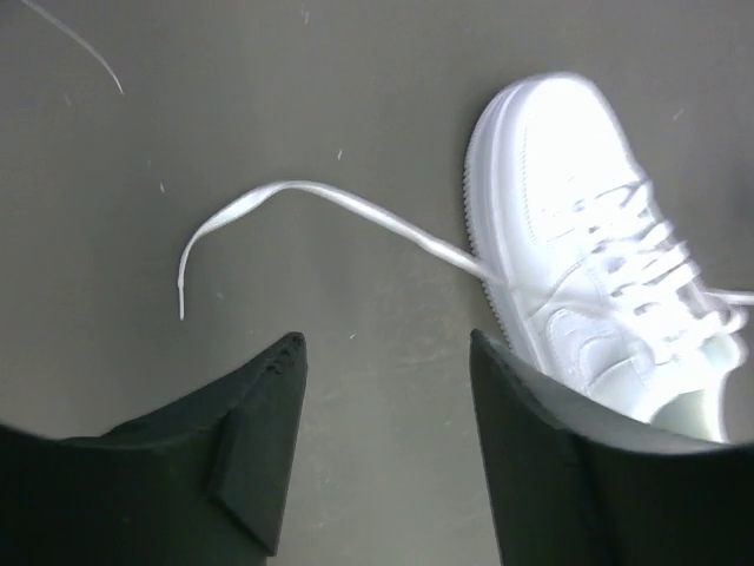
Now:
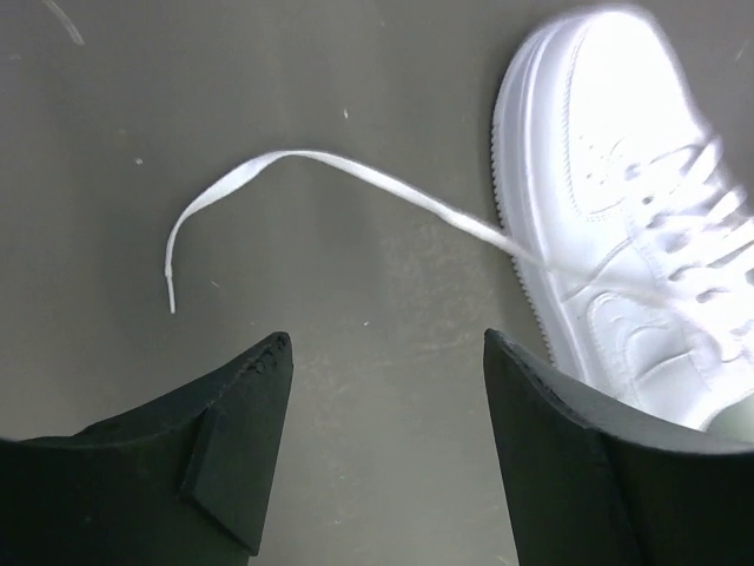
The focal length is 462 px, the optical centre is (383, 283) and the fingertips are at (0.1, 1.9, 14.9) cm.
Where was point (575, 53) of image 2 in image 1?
[530, 110]
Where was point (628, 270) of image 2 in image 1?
[578, 289]
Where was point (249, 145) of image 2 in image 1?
[254, 177]
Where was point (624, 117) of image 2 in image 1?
[572, 161]
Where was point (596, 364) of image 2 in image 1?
[555, 374]
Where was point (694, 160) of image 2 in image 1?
[630, 198]
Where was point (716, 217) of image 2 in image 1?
[649, 244]
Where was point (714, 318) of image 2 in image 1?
[649, 328]
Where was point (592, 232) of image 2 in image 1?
[547, 257]
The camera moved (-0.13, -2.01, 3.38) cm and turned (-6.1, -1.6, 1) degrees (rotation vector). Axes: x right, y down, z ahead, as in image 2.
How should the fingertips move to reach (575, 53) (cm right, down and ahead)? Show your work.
In image 1: (530, 110)
Lens distortion: small
Without the rotation = (530, 110) rotated by (6.1, 1.6, -1) degrees = (548, 46)
Shift in x = 548 - 575 = -27 px
Pixels from centre = 548 - 383 = 165 px
Depth = (focal length * move right - pixels from centre * move ahead) / shift = (462 * (-0.13) - 165 * 3.38) / (-27) = (-60.06 - 557.7) / (-27) = -617.76 / (-27) = 22.9 cm
Right of the camera: about 9.7 cm
Down from the camera: about -11.6 cm
Offset = (right, down, depth) - fingertips = (9.7, -11.6, 22.9) - (0.1, 1.9, 14.9) = (9.6, -13.5, 8.0) cm
Would closing now pinch that exact spot? no
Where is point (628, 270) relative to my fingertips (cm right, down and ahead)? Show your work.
In image 1: (578, 289)
Lens distortion: small
Without the rotation = (578, 289) rotated by (6.1, 1.6, -1) degrees = (594, 236)
Shift in x = 594 - 628 = -34 px
Pixels from centre = 594 - 383 = 211 px
Depth = (focal length * move right - pixels from centre * move ahead) / shift = (462 * (-0.13) - 211 * 3.38) / (-34) = (-60.06 - 713.18) / (-34) = -773.24 / (-34) = 22.7 cm
Right of the camera: about 12.2 cm
Down from the camera: about -0.7 cm
Offset = (right, down, depth) - fingertips = (12.2, -0.7, 22.7) - (0.1, 1.9, 14.9) = (12.1, -2.6, 7.8) cm
Would closing now pinch that exact spot? no
